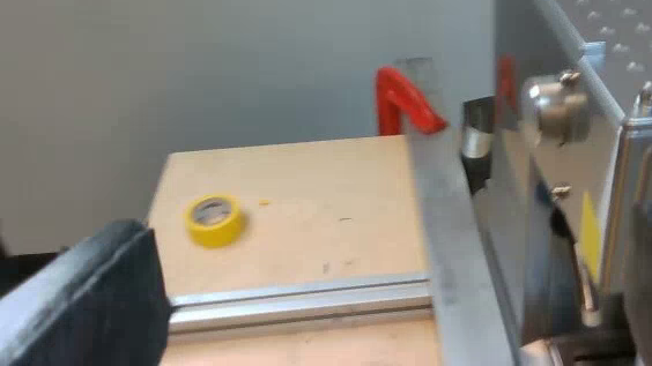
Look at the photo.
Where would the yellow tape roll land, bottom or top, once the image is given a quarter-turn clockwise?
top

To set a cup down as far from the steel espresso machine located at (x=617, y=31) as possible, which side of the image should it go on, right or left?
left

